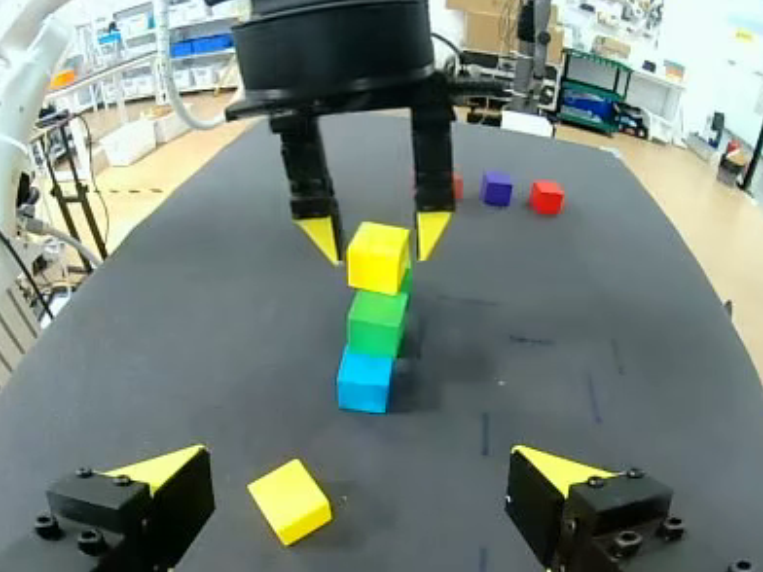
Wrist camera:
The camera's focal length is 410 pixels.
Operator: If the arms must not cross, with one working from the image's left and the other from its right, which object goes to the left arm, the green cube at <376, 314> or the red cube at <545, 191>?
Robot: the green cube
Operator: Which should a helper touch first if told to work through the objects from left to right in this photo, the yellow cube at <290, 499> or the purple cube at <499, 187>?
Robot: the yellow cube
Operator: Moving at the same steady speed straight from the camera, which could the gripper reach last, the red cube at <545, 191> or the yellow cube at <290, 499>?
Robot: the red cube
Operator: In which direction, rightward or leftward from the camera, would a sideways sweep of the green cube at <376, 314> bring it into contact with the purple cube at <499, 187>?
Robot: rightward
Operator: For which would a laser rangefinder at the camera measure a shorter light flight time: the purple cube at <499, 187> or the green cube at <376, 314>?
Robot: the green cube
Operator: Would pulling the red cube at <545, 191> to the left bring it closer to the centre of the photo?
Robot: yes
